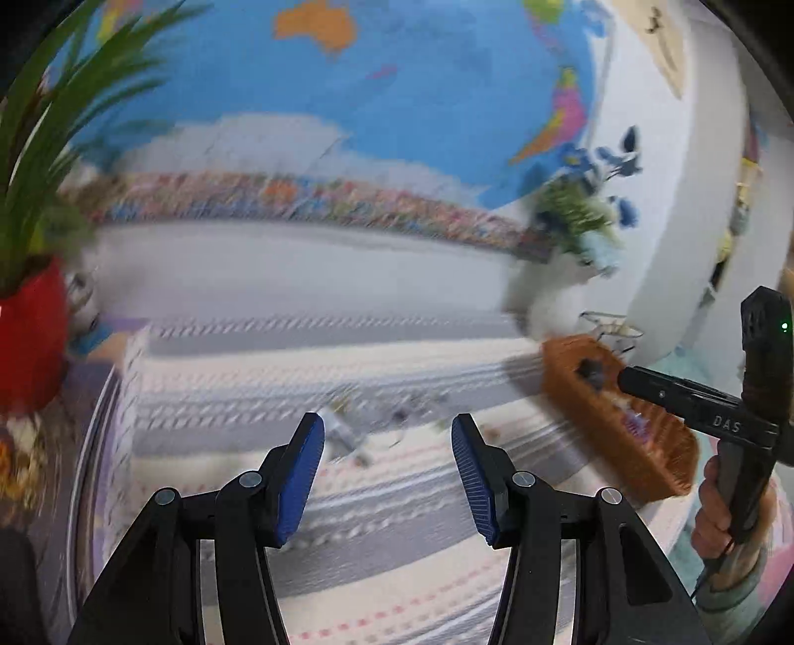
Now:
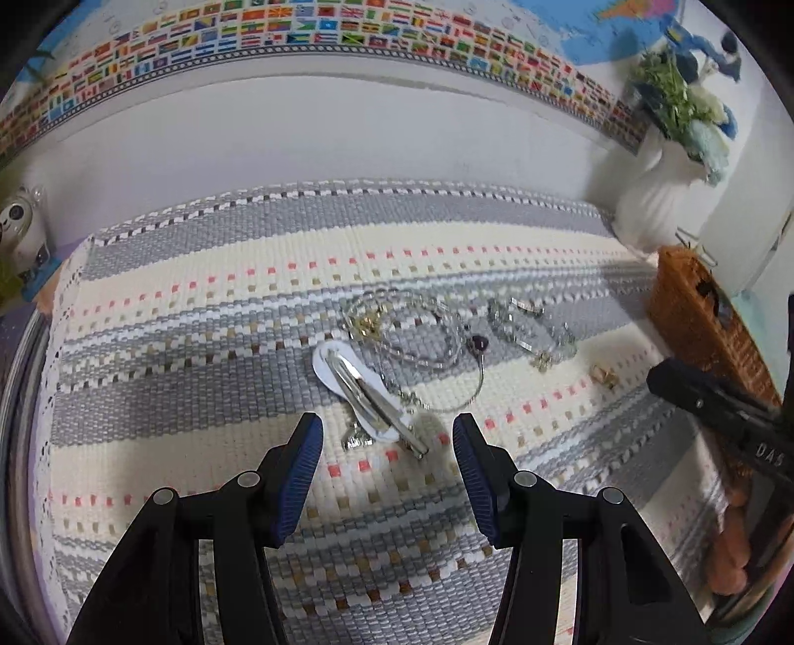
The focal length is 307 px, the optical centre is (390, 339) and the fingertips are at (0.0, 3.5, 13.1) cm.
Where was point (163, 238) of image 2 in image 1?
[203, 340]
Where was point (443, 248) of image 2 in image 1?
[385, 359]
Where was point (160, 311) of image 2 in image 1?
[199, 386]
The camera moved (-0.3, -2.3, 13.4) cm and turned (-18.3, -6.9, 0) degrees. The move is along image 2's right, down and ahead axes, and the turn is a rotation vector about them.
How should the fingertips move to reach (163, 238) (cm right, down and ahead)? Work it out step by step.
In image 1: (203, 340)
Lens distortion: too large to triangulate
Estimated depth ~ 16.8 cm
Right of the camera ~ -16.5 cm
Down from the camera ~ -7.3 cm
Offset = (right, down, depth) - fingertips = (-16.5, -7.3, 16.8) - (0.0, 3.5, 13.1) = (-16.5, -10.8, 3.7) cm
Would the fingertips close on that exact spot? no
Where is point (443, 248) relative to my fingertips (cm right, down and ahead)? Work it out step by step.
In image 1: (385, 359)
Lens distortion: too large to triangulate
Estimated depth ~ 21.0 cm
Right of the camera ~ 3.8 cm
Down from the camera ~ -6.5 cm
Offset = (right, down, depth) - fingertips = (3.8, -6.5, 21.0) - (0.0, 3.5, 13.1) = (3.8, -10.0, 7.9) cm
Would the fingertips close on that exact spot? no
